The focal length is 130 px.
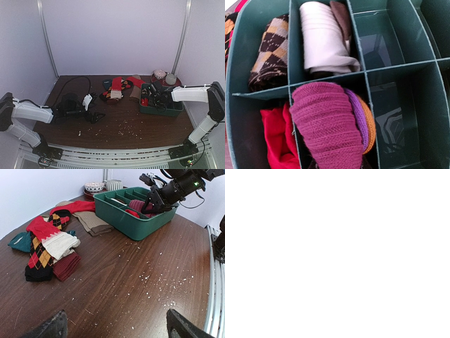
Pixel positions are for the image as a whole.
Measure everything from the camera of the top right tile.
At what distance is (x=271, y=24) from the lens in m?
0.14

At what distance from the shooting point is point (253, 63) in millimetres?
134

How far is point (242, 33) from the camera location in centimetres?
11.9

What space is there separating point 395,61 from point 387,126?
0.08m

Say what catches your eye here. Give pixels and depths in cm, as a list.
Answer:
- red sock (277,138): 10.6 cm
- purple-and-orange roll (362,118): 8.0 cm
- white roll (324,43): 12.3 cm
- brown argyle roll (269,54): 12.7 cm
- maroon sock roll (328,130): 6.6 cm

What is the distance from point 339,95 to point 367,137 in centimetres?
3.1

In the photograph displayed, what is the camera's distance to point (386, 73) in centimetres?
11.0

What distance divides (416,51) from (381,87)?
0.194 ft

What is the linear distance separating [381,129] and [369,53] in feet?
0.31

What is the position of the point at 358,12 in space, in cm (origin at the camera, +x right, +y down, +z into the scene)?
(3.1, -10.7, 17.9)

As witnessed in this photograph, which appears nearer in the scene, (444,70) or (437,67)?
(437,67)

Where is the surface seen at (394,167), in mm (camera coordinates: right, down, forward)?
(69, 102, 133)

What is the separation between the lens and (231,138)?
0.281ft

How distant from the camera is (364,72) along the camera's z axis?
9.6 centimetres

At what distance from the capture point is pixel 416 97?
138mm

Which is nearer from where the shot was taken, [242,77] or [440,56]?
[242,77]

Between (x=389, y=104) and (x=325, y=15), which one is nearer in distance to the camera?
(x=325, y=15)

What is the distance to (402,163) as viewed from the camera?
133mm
